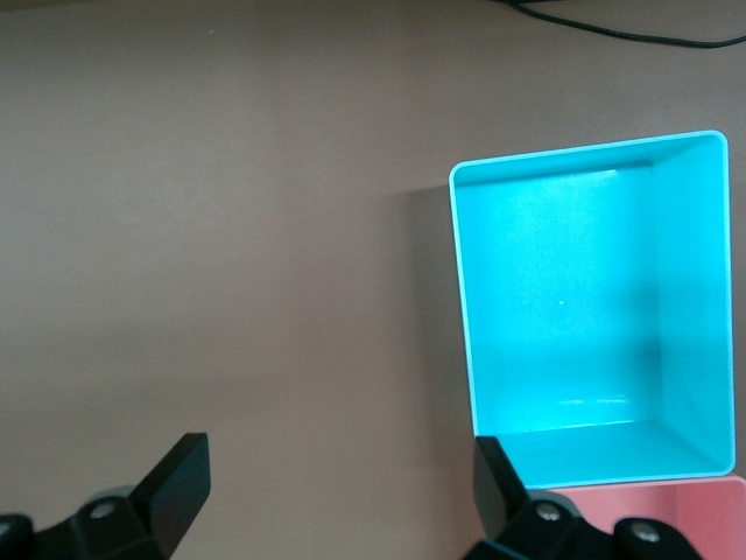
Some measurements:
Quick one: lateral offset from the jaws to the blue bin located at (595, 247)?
25.9 centimetres right
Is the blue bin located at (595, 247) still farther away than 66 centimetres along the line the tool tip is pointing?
no
